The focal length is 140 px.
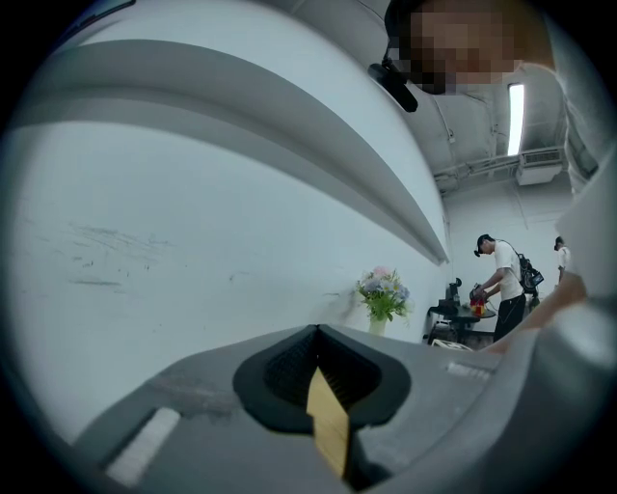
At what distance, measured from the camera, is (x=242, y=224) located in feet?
1.024

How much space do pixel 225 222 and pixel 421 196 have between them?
1131mm

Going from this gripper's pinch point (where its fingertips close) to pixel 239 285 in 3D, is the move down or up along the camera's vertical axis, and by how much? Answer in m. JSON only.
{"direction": "down", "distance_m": 0.028}

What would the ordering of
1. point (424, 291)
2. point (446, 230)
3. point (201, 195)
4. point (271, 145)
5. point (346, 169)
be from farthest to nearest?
point (446, 230) → point (424, 291) → point (346, 169) → point (271, 145) → point (201, 195)

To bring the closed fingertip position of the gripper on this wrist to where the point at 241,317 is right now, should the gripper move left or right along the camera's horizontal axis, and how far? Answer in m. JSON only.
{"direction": "left", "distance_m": 0.165}

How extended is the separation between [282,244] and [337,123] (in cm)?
38.5

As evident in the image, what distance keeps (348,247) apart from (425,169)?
5.770 ft

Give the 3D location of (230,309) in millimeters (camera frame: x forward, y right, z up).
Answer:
(279, -175, -133)

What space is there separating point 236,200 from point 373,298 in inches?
16.68

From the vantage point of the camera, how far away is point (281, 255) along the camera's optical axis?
1.205 feet

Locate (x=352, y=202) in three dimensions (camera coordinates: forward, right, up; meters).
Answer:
(0.574, 0.169, 0.191)

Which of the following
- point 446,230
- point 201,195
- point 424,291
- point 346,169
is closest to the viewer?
point 201,195

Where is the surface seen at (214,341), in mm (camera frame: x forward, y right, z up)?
(246, -208, -199)

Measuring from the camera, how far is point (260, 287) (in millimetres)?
326

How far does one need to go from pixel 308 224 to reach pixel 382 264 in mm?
474

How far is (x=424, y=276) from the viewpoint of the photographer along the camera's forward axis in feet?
4.195

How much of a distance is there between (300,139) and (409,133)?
1.604 metres

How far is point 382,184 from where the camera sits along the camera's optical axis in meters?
0.600

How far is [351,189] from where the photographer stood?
0.579 metres

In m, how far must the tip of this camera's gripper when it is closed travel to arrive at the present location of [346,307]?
0.440

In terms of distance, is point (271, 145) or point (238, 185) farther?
point (271, 145)

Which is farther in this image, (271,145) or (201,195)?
(271,145)

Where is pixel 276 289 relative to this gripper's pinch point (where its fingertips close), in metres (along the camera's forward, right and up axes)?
(0.239, -0.096, -0.051)

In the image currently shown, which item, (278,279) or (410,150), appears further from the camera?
(410,150)

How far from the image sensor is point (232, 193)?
30.1 centimetres

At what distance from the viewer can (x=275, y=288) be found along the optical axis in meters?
0.348

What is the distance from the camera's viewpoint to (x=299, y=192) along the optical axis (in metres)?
0.416
